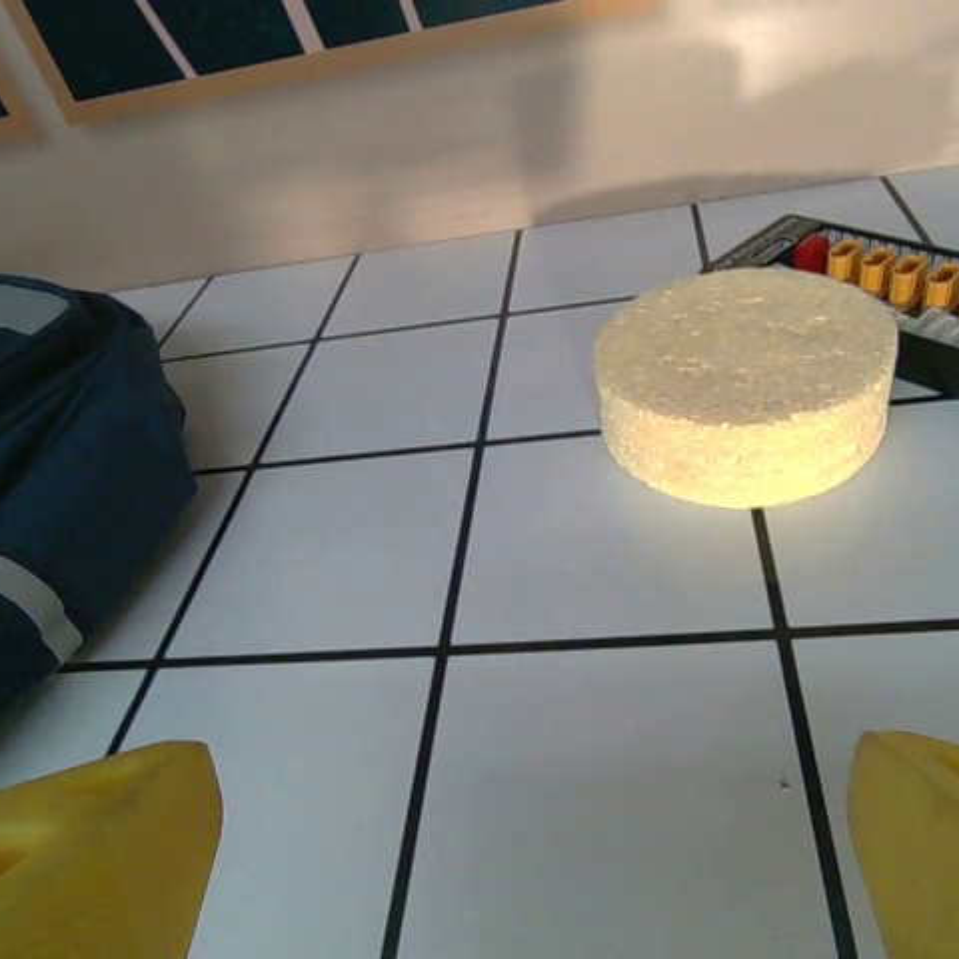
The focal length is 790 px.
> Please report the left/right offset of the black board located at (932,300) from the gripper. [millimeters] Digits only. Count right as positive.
155
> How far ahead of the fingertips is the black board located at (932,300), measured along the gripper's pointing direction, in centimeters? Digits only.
22.8
